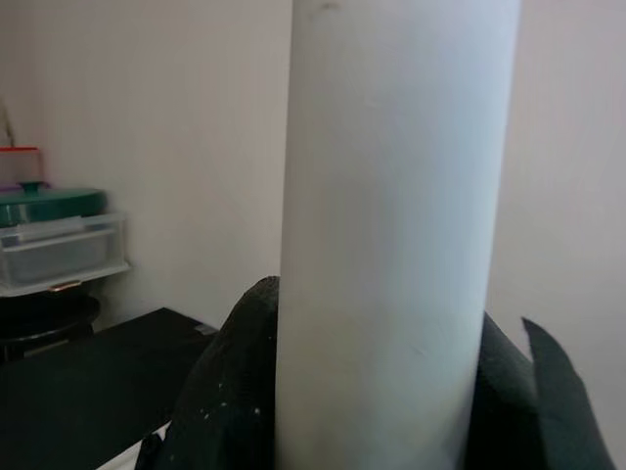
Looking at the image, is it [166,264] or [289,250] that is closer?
[289,250]

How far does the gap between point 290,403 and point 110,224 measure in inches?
38.01

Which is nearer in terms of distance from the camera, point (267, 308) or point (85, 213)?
point (267, 308)

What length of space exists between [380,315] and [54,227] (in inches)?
38.44

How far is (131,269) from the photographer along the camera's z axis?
900 millimetres

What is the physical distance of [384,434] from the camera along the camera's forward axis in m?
0.057

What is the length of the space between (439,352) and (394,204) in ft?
0.073

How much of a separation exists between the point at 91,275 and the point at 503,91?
1.013 metres

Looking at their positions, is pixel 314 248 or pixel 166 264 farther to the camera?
pixel 166 264

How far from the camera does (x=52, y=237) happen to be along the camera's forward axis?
851 millimetres

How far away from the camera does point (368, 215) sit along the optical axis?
0.055 meters

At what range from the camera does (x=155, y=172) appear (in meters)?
0.815

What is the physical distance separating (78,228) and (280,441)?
0.965 metres

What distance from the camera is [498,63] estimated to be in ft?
0.187

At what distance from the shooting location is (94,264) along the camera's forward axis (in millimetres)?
914

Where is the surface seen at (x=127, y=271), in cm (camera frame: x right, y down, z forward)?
(-43.0, 8.4, 90.9)

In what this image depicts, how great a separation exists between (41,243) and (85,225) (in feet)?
0.296

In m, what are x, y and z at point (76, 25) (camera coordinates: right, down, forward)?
(-0.504, -0.442, 0.834)

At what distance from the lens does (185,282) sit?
83.1 centimetres

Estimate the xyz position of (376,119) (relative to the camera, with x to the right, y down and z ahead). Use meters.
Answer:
(0.008, -0.016, 0.055)

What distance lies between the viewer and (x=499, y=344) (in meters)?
0.066
